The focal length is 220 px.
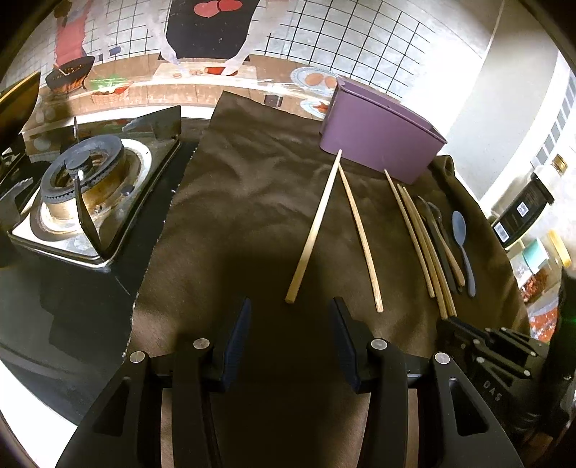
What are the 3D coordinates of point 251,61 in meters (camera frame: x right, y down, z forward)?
(-0.066, -0.323, 0.293)

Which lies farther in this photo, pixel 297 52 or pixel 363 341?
pixel 297 52

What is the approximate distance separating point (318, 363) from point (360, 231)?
134mm

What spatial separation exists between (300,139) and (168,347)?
31.1 cm

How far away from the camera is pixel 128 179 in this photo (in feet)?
0.61

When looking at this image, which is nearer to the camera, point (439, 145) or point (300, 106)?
point (439, 145)

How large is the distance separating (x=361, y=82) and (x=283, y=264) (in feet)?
1.25

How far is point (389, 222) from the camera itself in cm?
24.6

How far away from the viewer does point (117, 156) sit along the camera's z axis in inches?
6.46

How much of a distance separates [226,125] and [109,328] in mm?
277

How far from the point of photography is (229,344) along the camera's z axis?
0.08 m

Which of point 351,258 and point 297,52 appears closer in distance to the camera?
point 351,258

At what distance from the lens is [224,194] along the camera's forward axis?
0.649 ft

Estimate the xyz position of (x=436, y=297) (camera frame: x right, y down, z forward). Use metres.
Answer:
(0.159, 0.059, 0.194)

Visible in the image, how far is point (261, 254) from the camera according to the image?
0.569 feet

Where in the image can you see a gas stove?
(86, 188)

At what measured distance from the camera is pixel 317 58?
0.29m

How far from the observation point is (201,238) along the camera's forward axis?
0.538ft
